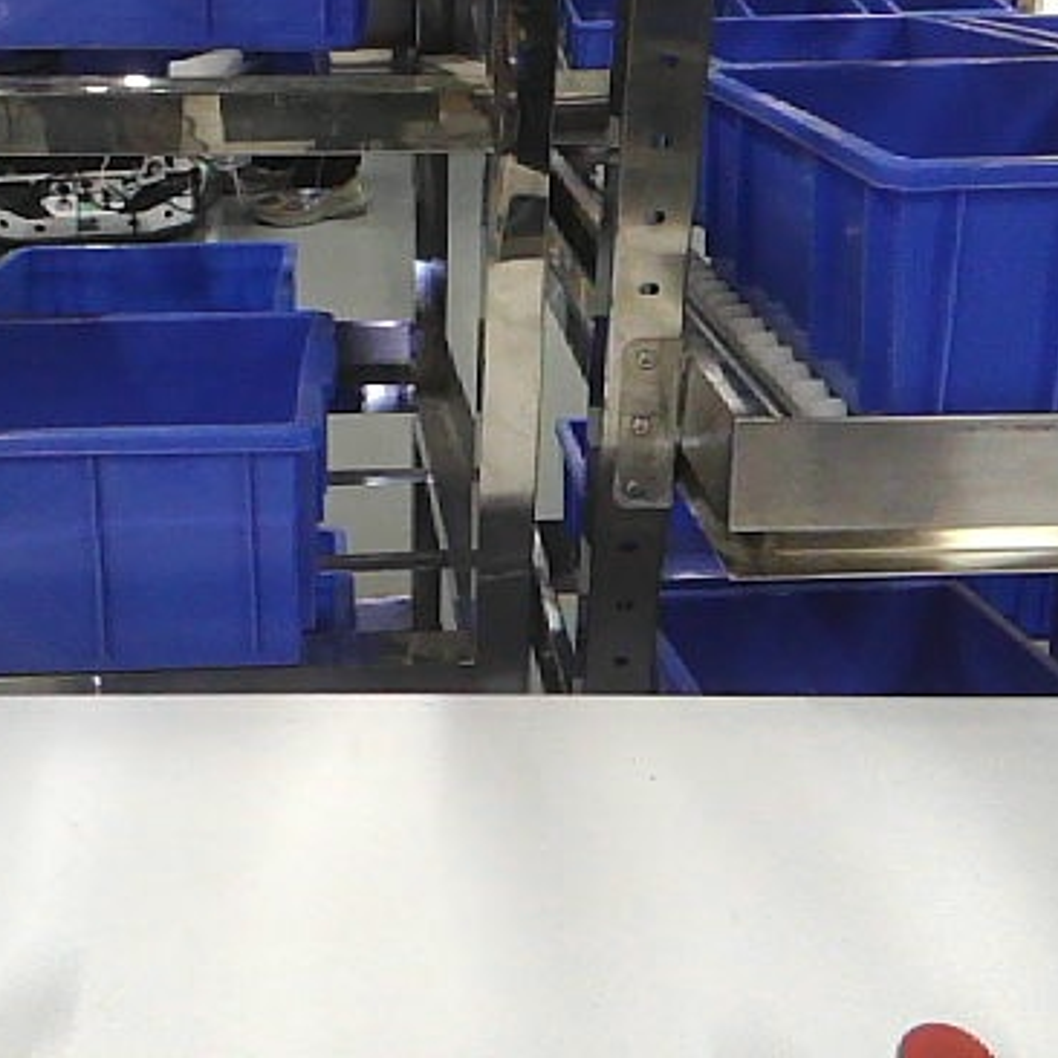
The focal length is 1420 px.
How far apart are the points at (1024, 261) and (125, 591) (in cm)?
59.3
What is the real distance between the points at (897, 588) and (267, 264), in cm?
77.3
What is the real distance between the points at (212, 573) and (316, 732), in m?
0.15
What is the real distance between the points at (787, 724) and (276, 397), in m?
0.56
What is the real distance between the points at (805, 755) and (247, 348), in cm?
60.8
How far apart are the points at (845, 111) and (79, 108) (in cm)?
69.7
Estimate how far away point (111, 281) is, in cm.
164.2
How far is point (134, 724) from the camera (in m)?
0.84
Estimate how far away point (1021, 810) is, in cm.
78.0
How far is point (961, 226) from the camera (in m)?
0.79
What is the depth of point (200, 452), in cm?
90.9
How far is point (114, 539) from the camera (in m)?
0.93
